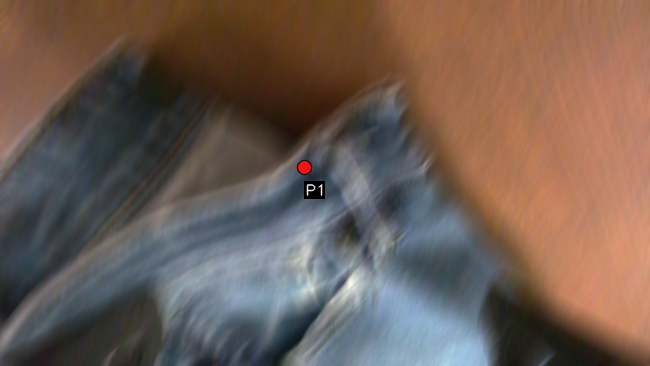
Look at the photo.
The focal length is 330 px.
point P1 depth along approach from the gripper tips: 4.3cm
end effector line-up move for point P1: 0.7cm to the left / 2.3cm up
